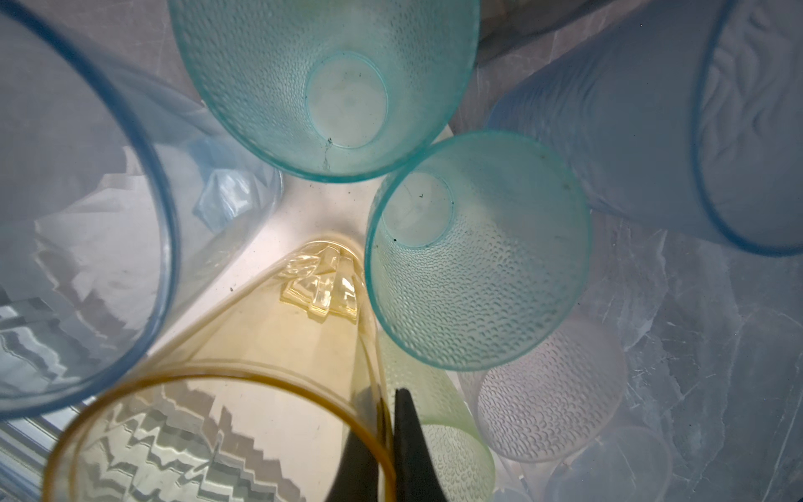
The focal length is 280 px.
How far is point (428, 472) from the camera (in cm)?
6.2
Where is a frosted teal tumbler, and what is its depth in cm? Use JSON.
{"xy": [333, 82], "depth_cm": 17.6}
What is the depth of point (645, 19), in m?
0.08
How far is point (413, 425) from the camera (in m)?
0.08
